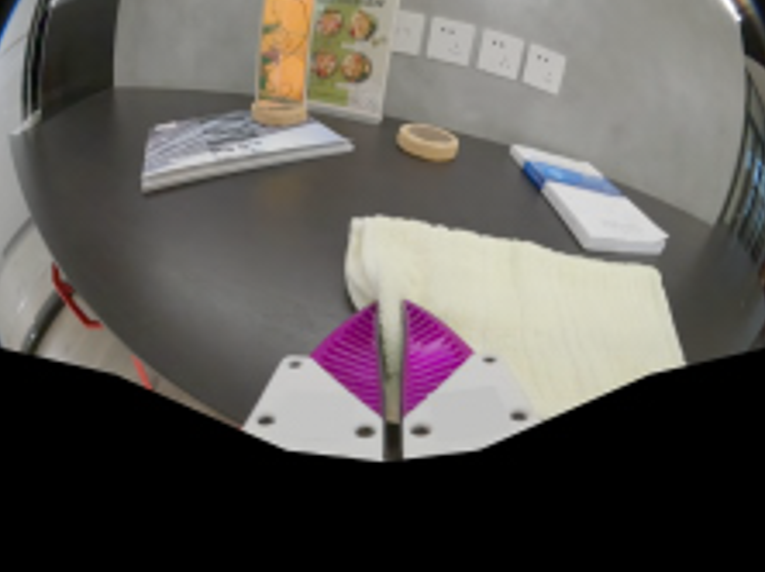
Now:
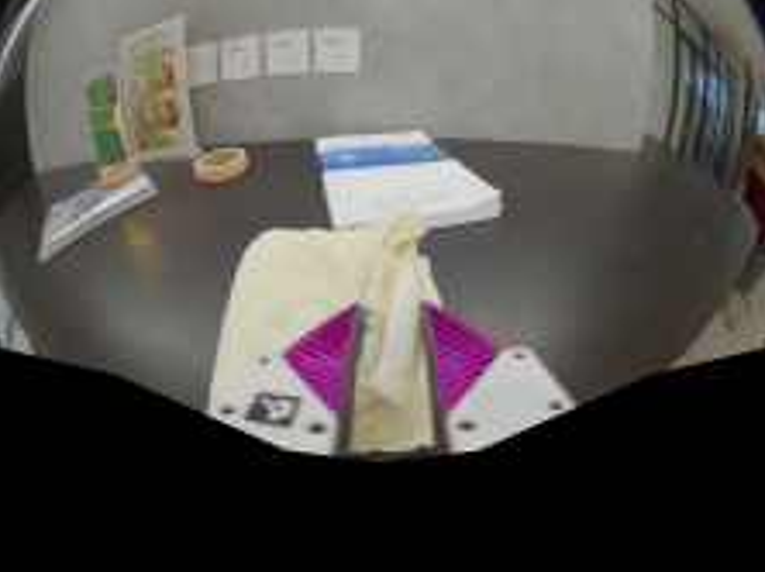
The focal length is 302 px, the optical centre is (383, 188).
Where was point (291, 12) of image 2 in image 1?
[511, 16]
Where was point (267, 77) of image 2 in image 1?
[474, 69]
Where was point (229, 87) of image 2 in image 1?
[430, 65]
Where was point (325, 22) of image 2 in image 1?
[539, 39]
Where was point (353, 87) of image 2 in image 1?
[547, 107]
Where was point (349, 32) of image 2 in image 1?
[558, 57]
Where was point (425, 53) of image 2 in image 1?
[607, 97]
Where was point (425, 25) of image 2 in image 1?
[612, 73]
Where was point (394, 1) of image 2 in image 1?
[594, 43]
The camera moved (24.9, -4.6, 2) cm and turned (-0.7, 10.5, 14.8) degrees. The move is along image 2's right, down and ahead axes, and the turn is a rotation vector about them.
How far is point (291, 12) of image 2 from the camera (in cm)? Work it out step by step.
Match in image 1: (511, 16)
Lens distortion: too large to triangulate
Depth by eye ≈ 50.2 cm
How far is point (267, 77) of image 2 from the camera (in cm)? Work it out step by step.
Match in image 1: (474, 69)
Lens distortion: too large to triangulate
Depth by eye ≈ 55.5 cm
